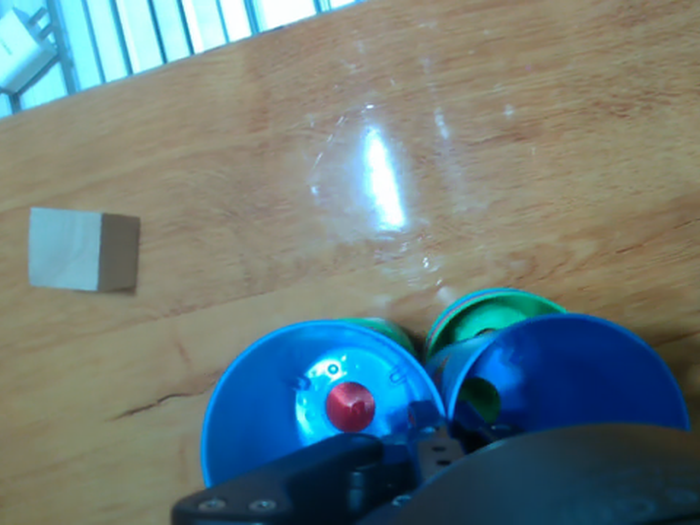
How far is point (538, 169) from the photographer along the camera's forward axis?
0.414m

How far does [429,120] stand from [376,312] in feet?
0.420

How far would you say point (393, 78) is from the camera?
425 millimetres

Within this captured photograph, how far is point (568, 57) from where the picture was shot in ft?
1.347

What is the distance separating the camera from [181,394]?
1.472ft

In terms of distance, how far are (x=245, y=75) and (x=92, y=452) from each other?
0.281 m

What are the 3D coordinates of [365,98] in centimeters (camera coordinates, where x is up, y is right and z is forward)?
(10.6, 1.0, 42.8)

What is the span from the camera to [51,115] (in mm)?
457

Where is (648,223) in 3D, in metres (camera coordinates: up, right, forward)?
(0.023, 0.180, 0.406)

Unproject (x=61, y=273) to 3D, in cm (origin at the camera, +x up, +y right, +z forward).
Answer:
(-0.7, -17.7, 40.2)

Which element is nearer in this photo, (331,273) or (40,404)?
(331,273)

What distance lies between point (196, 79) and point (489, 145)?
19.9cm

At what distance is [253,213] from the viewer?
0.439m

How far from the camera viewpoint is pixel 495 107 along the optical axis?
41.7 cm

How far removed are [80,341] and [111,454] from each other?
0.266 ft

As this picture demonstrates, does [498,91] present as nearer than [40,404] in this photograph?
Yes

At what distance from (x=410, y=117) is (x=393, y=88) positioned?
22 millimetres

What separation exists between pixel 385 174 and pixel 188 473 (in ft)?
0.795

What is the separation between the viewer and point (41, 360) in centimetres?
46.1

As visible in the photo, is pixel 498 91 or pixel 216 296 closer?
pixel 498 91

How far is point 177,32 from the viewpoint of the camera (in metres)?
0.447
